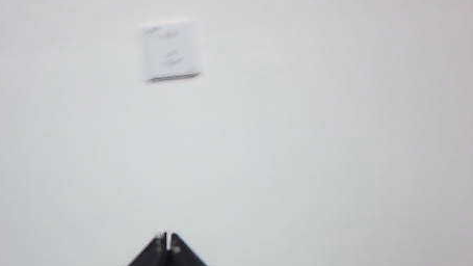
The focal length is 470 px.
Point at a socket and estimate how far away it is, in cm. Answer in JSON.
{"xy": [172, 49], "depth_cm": 84.3}
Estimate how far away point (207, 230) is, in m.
0.844
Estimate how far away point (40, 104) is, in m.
0.832
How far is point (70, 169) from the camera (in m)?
0.835
